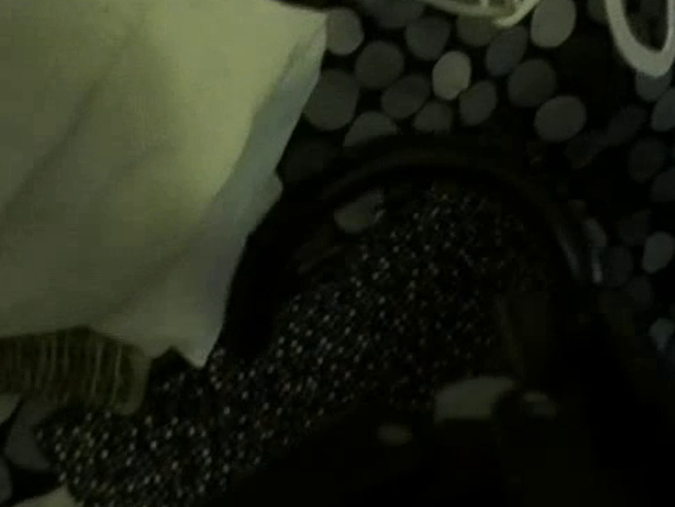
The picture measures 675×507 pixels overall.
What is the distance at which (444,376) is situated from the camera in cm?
80.5

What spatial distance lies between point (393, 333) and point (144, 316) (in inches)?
14.13

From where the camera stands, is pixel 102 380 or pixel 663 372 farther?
pixel 102 380

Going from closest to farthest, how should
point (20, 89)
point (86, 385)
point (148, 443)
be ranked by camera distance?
1. point (20, 89)
2. point (86, 385)
3. point (148, 443)

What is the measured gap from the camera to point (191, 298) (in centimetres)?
47.0

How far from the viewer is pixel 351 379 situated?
777mm

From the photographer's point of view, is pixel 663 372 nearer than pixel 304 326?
Yes

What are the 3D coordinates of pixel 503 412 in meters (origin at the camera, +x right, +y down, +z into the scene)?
(0.021, 0.020, 0.125)

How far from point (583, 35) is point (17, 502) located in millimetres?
594

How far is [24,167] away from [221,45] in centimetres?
10.4

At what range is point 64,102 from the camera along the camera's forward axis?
1.406 ft

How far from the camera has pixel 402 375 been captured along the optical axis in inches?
31.15

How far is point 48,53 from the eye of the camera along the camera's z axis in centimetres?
42.9

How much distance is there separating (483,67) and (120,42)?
462mm

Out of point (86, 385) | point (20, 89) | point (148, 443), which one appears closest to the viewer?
point (20, 89)

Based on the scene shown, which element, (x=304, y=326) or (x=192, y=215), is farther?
(x=304, y=326)

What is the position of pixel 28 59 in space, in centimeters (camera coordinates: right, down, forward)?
(-12.7, -8.0, 42.7)

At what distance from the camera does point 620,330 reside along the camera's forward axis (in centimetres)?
15.1

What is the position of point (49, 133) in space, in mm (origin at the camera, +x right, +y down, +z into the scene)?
(-118, -50, 426)

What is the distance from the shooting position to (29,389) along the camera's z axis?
19.50 inches

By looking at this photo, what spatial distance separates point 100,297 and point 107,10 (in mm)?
122

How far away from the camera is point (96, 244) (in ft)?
1.43

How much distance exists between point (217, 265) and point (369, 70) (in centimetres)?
36.2
